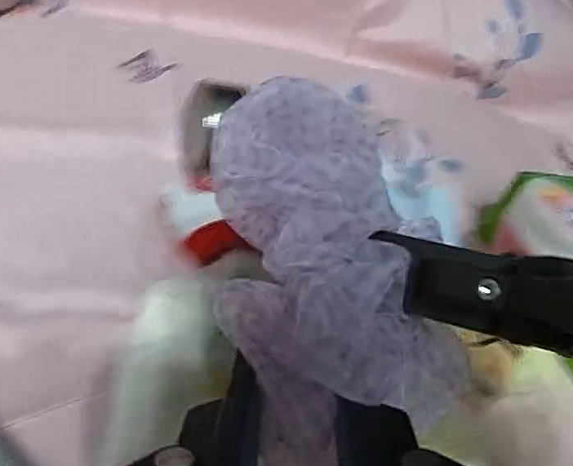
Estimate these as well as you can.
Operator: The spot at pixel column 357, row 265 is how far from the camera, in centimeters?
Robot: About 11.2 centimeters from the camera.
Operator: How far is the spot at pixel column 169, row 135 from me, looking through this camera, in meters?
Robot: Somewhere near 0.371 meters.
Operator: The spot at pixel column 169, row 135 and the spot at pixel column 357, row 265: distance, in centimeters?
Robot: Around 29.2 centimeters, point to point.
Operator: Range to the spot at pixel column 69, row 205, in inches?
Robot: Its depth is about 11.4 inches.
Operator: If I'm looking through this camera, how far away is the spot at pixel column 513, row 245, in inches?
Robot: Somewhere near 11.4 inches.
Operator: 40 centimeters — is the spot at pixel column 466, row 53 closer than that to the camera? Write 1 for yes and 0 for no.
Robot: 0
